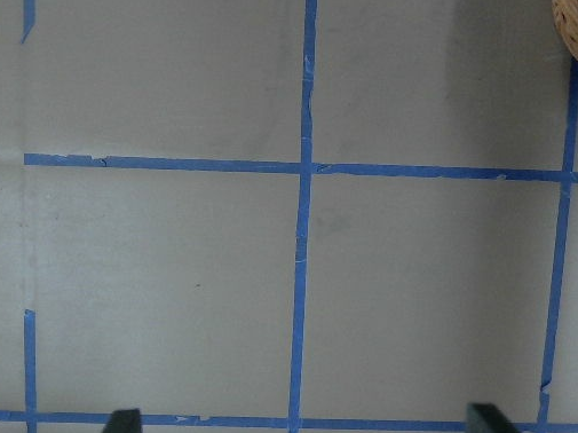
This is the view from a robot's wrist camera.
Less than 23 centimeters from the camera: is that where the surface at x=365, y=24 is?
No.
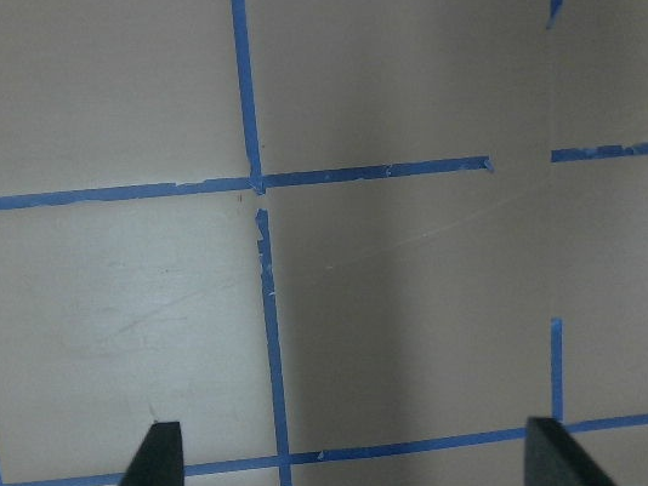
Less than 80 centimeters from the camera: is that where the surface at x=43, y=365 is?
Yes.
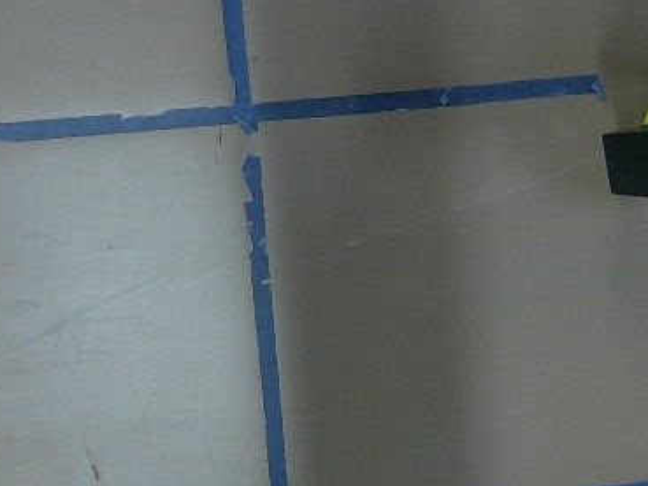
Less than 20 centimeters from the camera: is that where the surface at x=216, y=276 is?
No.
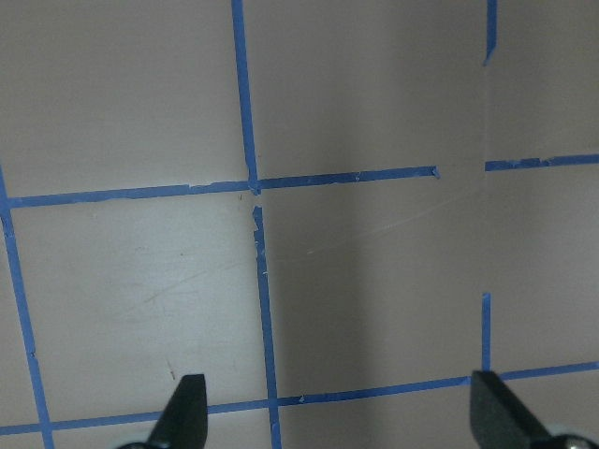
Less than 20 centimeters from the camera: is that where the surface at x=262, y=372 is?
No.
